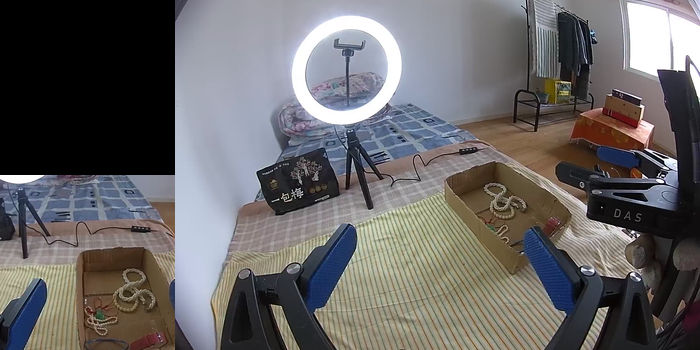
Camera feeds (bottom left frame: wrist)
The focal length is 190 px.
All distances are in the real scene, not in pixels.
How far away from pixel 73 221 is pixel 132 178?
1.168 m

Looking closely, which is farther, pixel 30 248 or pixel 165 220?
pixel 165 220

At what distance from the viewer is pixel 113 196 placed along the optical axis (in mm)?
990

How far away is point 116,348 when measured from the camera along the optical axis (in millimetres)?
305

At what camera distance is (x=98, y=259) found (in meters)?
0.454

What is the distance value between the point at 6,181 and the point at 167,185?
1659 millimetres

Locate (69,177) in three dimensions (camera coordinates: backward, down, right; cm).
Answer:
(-116.0, -56.5, -12.8)

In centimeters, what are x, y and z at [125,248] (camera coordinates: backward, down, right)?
(-44.1, -3.2, 9.1)

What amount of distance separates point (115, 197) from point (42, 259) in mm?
638

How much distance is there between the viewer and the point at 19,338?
3.22 inches

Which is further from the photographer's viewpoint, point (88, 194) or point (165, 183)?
point (165, 183)

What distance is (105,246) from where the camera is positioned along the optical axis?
0.571 m

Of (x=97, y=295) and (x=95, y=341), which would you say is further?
(x=97, y=295)

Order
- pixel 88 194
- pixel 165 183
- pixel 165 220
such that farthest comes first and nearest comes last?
pixel 165 183 > pixel 165 220 > pixel 88 194

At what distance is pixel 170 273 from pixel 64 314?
0.281 metres

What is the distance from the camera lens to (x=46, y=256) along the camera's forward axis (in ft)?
1.759

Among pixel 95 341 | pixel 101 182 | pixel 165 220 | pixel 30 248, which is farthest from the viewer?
pixel 165 220

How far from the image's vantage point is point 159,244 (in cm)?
56.0

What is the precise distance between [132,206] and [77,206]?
0.897 ft

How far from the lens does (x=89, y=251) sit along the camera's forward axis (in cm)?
44.1

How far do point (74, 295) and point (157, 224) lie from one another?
1.510ft

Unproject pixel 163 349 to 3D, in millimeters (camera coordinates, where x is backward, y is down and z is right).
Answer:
(-239, 134, 107)

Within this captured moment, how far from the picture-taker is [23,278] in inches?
18.16
